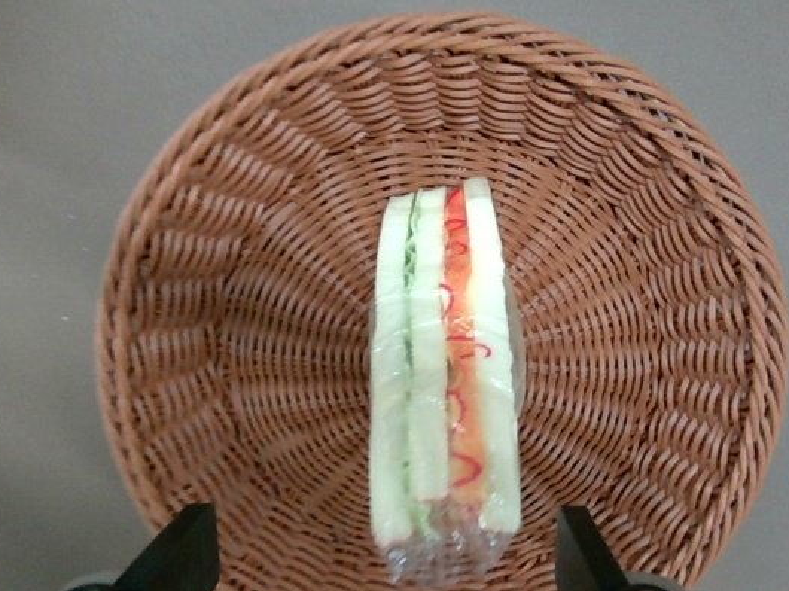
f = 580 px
<question>how do i move the hand so it points straight at the sandwich seen at column 447, row 381, left/right and up/down
(in inches)</question>
<answer>Right by 0.7 inches, then up by 1.2 inches.</answer>
<question>Along the direction of approach, how far does the sandwich seen at column 447, row 381 lie ahead of the tips, in inches?</question>
<answer>1.3 inches.</answer>
